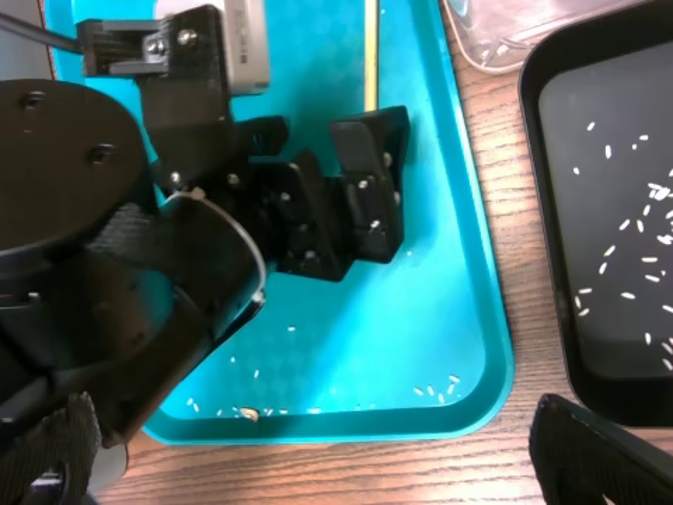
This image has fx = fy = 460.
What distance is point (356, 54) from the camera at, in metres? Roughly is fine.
about 0.29 m
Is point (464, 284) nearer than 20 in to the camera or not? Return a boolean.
true
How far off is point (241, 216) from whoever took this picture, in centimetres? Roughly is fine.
about 19 cm
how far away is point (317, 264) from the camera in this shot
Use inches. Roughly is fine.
about 8 in
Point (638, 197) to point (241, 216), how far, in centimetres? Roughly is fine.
about 20 cm
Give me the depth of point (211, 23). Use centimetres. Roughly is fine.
about 16 cm
